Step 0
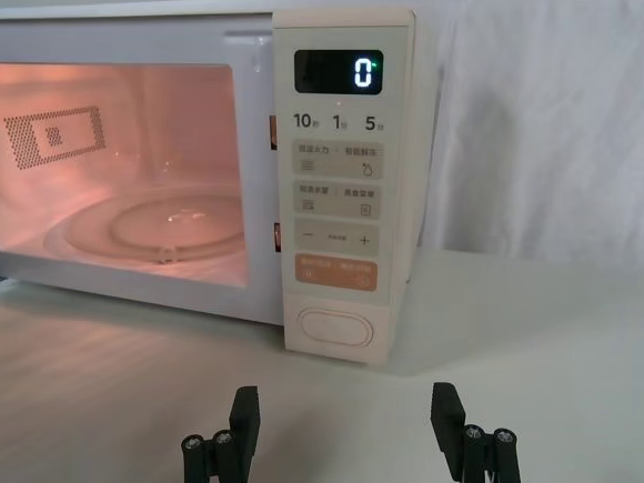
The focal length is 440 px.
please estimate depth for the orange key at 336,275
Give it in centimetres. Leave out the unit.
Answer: 30.7
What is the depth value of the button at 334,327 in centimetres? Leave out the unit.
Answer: 32.4
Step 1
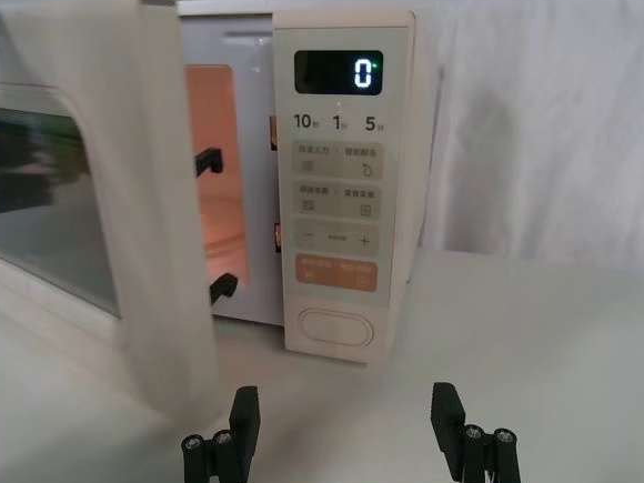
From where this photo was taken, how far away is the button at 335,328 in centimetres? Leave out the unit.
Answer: 32.5
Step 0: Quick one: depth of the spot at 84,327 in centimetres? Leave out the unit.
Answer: 39.4
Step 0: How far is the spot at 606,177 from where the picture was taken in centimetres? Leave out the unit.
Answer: 54.5
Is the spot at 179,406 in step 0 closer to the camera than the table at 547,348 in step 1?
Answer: Yes
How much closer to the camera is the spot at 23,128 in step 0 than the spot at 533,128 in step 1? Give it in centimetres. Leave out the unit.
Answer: 8.0
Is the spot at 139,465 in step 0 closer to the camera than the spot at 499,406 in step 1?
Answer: Yes
